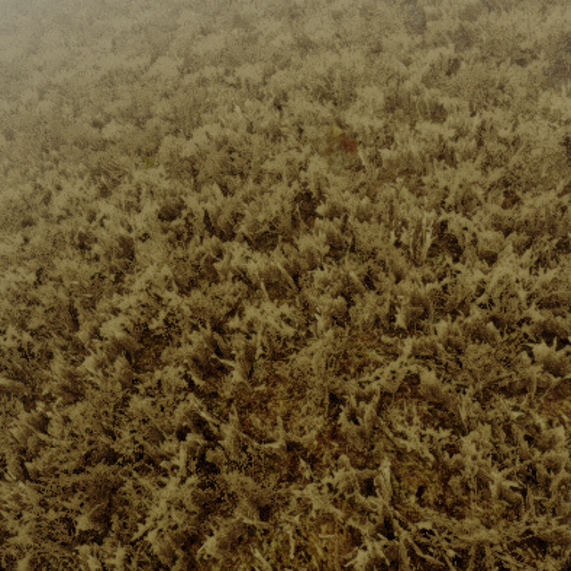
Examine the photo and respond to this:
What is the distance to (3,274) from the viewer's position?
539cm

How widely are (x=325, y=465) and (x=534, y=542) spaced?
4.20 ft

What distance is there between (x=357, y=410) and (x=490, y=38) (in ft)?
16.0

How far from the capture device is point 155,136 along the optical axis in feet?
22.5

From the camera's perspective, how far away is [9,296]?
491cm

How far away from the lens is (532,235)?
4.52 meters

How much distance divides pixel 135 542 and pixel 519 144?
4910 millimetres

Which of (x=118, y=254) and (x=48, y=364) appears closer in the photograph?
(x=48, y=364)

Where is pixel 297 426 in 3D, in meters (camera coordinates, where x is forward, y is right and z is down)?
(3.81, 0.07, 1.05)

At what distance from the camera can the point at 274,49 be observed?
717 cm

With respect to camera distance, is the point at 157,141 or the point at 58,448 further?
the point at 157,141

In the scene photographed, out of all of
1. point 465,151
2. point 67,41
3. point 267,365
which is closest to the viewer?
point 267,365

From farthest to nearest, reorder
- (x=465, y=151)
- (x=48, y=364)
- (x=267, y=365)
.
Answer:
(x=465, y=151) → (x=48, y=364) → (x=267, y=365)

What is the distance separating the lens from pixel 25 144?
7.01m

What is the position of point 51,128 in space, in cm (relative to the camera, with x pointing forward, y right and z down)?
(718, -400, -268)

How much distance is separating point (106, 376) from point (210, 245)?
172cm

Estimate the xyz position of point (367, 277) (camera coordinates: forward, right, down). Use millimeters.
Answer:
(4542, 744, -107)

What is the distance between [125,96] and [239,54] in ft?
6.79

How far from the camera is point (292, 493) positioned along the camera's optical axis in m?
3.47

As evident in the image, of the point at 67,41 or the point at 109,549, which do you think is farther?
the point at 67,41

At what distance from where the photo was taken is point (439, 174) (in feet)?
15.5

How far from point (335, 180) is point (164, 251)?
206 centimetres

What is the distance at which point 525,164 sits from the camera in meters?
4.48
